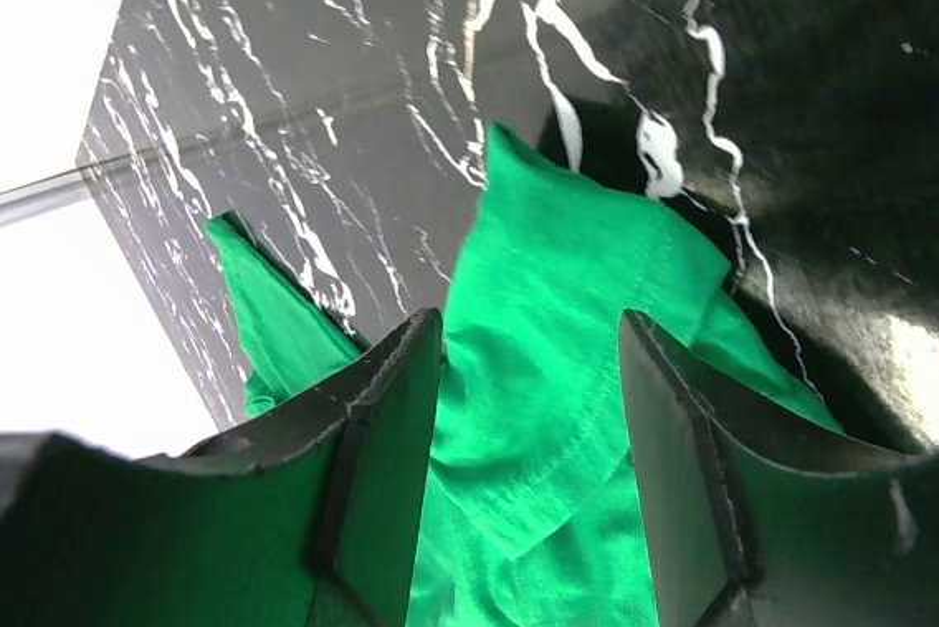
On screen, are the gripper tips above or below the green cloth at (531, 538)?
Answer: In the photo, the gripper tips are above the green cloth at (531, 538).
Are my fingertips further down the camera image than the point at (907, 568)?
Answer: No.
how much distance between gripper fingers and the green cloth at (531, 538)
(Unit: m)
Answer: Around 0.117 m, I'd say.
